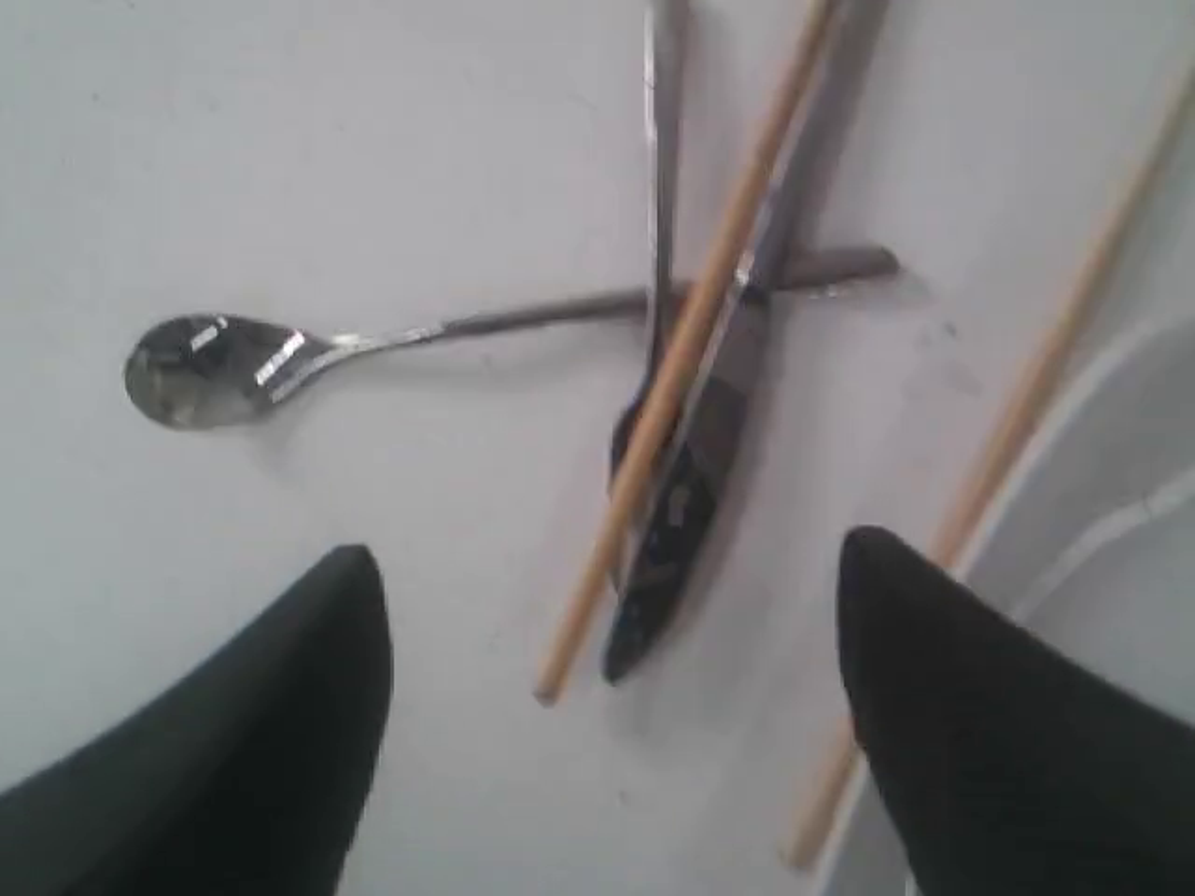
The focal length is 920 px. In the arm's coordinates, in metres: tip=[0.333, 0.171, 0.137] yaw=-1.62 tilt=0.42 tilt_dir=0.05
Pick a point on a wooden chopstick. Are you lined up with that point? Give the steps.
Wooden chopstick: at (682, 357)
Spot straight below the gripper: (605, 557)
Gap right in the image ≈ 0.020 m
Gap up in the image ≈ 0.054 m
Image right, in the arm's axes = (cos(yaw), sin(yaw)) = (cos(-1.62), sin(-1.62)) = (-0.049, -0.999)
Image up, in the arm's axes = (-sin(yaw), cos(yaw)) = (0.999, -0.049)
Move = gap right × image right + gap up × image up = 0.020 × (-0.049, -0.999) + 0.054 × (0.999, -0.049) = (0.053, -0.023) m
New position = tip + move = (0.333, 0.171) + (0.053, -0.023) = (0.386, 0.148) m
Length of the move = √(0.053² + (-0.023)²) = 0.058 m
Lined up (within 0.02 m)? 0.058 ≥ 0.02, so no
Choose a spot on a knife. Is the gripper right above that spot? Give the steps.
Knife: at (676, 510)
Spot straight below the gripper: (605, 557)
Gap right in the image ≈ 0.019 m
Gap up in the image ≈ 0.012 m
Image right, in the arm's axes = (cos(yaw), sin(yaw)) = (cos(-1.62), sin(-1.62)) = (-0.049, -0.999)
Image up, in the arm's axes = (-sin(yaw), cos(yaw)) = (0.999, -0.049)
Move = gap right × image right + gap up × image up = 0.019 × (-0.049, -0.999) + 0.012 × (0.999, -0.049) = (0.011, -0.020) m
New position = tip + move = (0.333, 0.171) + (0.011, -0.020) = (0.344, 0.151) m
Length of the move = √(0.011² + (-0.020)²) = 0.023 m
Lined up (within 0.02 m)? 0.023 ≥ 0.02, so no
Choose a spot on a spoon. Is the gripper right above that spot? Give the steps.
Spoon: at (215, 364)
Spot straight below the gripper: (605, 557)
Gap right in the image ≈ -0.112 m
Gap up in the image ≈ 0.051 m
Image right, in the arm's axes = (cos(yaw), sin(yaw)) = (cos(-1.62), sin(-1.62)) = (-0.049, -0.999)
Image up, in the arm's axes = (-sin(yaw), cos(yaw)) = (0.999, -0.049)
Move = gap right × image right + gap up × image up = -0.112 × (-0.049, -0.999) + 0.051 × (0.999, -0.049) = (0.056, 0.109) m
New position = tip + move = (0.333, 0.171) + (0.056, 0.109) = (0.389, 0.280) m
Length of the move = √(0.056² + 0.109²) = 0.123 m
Lined up (within 0.02 m)? 0.123 ≥ 0.02, so no
